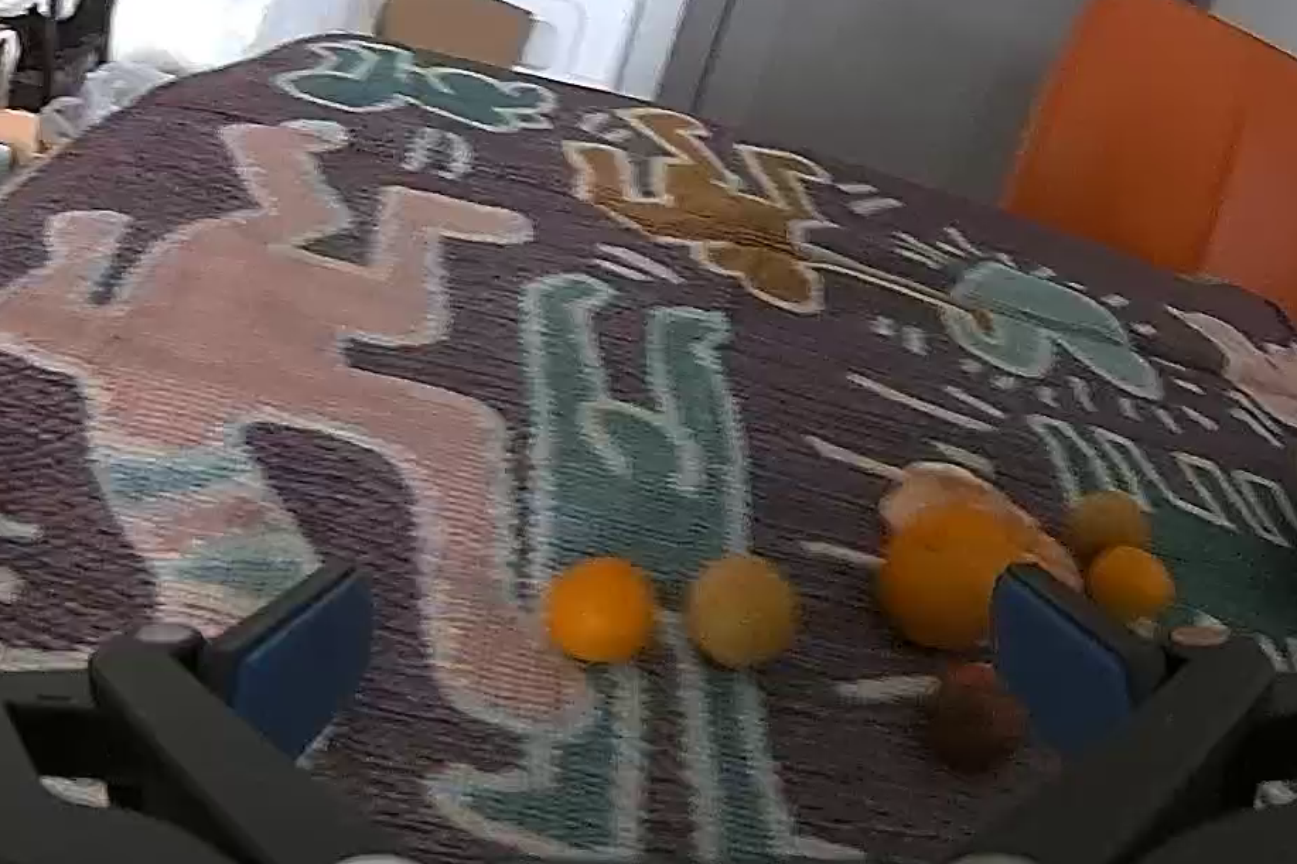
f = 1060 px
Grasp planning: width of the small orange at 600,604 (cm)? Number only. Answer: 2.4
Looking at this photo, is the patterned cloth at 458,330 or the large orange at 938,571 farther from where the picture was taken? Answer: patterned cloth
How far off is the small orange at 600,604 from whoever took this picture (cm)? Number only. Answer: 22.6
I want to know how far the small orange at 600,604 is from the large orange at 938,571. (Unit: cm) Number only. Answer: 8.9
